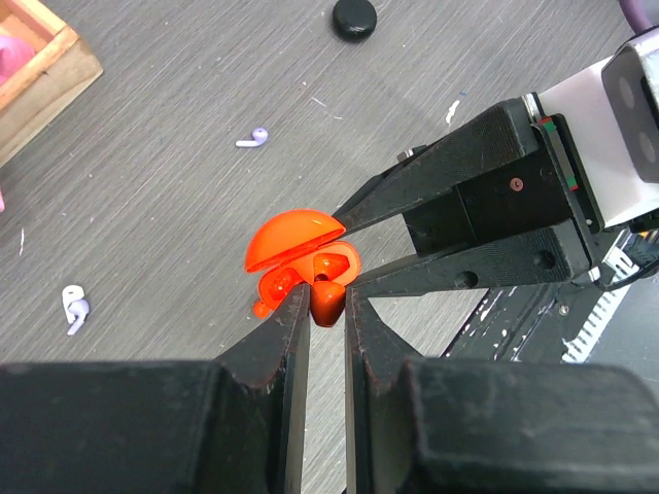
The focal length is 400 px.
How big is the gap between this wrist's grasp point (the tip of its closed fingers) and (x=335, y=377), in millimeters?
261

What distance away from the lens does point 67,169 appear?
375mm

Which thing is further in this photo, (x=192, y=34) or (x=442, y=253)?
(x=192, y=34)

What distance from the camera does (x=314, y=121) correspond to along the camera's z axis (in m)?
0.422

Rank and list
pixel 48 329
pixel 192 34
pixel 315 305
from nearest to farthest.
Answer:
pixel 315 305
pixel 48 329
pixel 192 34

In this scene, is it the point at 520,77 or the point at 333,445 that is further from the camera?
the point at 520,77

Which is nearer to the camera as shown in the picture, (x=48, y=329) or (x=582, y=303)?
(x=48, y=329)

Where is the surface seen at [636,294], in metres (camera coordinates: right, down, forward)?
(0.348, 0.052, 0.452)

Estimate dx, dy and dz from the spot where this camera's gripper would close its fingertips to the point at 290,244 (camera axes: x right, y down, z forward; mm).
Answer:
(-14, -19, 20)

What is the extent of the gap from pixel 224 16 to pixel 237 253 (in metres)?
0.252

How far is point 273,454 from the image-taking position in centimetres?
6.4

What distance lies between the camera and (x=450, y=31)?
46.5 cm

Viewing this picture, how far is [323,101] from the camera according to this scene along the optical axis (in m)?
0.426

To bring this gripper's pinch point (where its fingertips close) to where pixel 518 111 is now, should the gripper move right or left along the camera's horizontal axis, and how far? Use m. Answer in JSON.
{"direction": "right", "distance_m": 0.071}

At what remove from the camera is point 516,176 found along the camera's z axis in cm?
16.5

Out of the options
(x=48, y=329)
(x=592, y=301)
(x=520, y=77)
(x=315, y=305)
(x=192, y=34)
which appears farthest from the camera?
(x=520, y=77)

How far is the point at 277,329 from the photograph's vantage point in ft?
0.324

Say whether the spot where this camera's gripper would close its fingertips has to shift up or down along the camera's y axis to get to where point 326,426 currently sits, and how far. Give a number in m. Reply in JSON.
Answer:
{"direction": "down", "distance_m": 0.151}

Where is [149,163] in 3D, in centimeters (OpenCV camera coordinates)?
(-17.4, -8.3, 38.8)

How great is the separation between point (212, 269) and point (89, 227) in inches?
4.68

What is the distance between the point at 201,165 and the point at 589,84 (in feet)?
1.099

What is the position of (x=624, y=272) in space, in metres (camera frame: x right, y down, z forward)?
(0.336, 0.027, 0.456)

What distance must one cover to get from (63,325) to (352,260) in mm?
309

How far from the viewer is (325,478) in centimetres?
37.4

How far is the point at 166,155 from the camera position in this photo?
1.286 feet

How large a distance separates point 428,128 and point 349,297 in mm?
361

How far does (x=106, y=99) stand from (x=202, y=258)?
0.183 m
